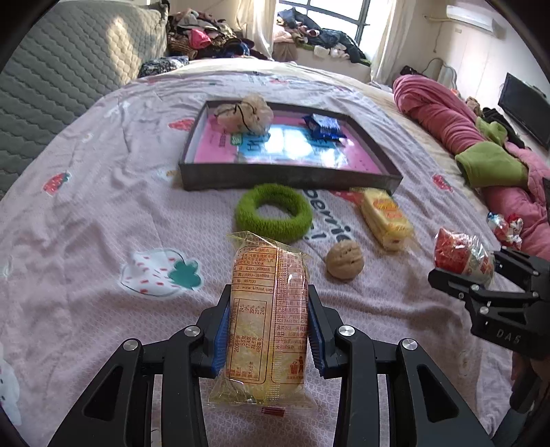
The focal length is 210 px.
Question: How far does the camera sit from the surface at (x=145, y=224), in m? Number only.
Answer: 0.180

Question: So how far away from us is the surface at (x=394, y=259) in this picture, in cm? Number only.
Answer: 19.1

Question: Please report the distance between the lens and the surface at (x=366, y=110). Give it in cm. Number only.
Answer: 53.5

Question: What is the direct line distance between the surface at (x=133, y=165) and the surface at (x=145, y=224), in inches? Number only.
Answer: 4.7

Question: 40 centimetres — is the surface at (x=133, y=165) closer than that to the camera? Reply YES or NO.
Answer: YES.

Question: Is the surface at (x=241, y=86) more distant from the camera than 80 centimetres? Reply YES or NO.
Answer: NO.

